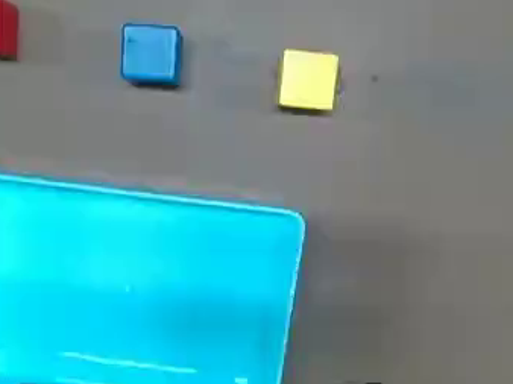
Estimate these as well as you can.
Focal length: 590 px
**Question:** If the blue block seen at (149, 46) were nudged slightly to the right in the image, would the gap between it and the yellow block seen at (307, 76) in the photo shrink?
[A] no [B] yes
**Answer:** [B] yes

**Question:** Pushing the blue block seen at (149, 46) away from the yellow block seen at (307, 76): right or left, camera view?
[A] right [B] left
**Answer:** [B] left

